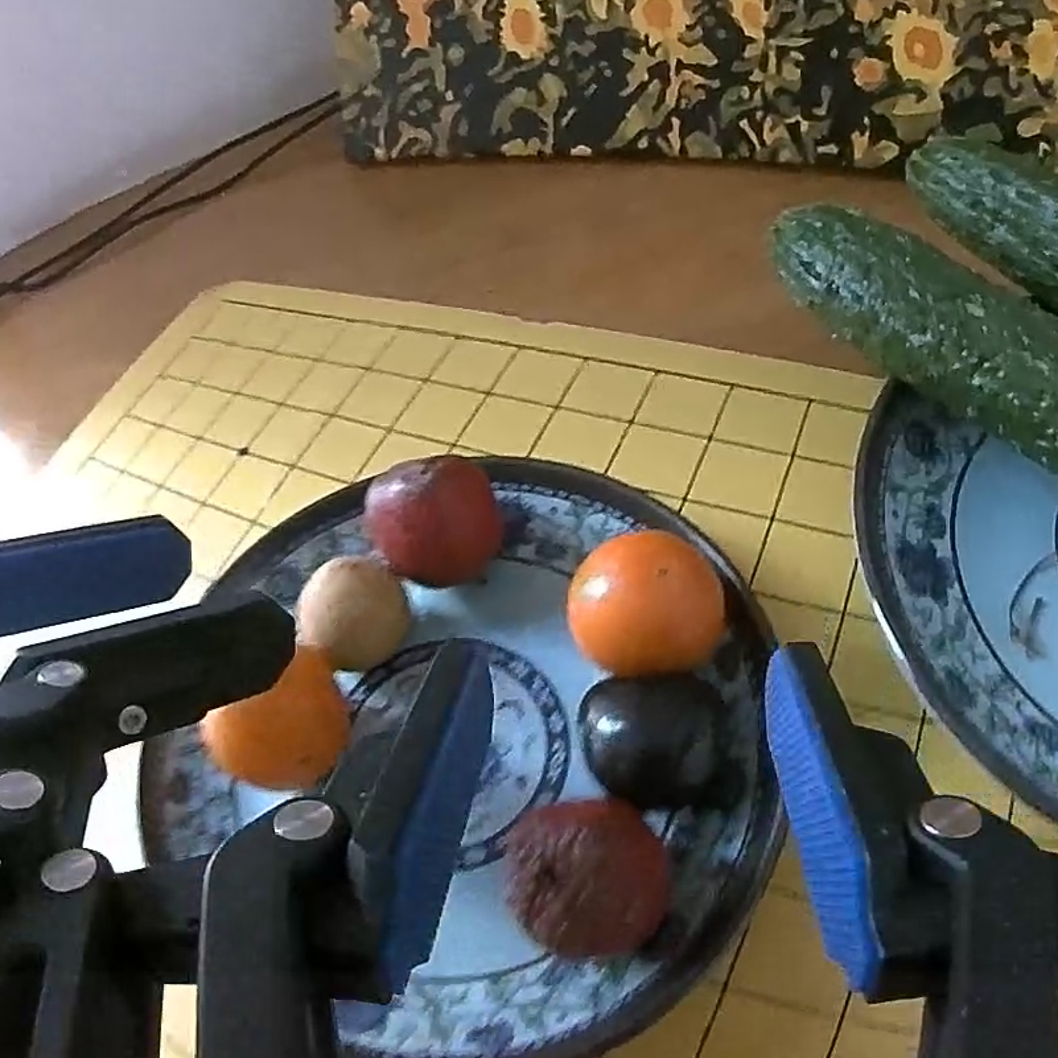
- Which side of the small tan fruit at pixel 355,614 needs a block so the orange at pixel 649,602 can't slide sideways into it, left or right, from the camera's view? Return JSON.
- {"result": "right"}
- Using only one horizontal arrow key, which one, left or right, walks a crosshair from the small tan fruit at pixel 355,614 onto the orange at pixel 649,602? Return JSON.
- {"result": "right"}
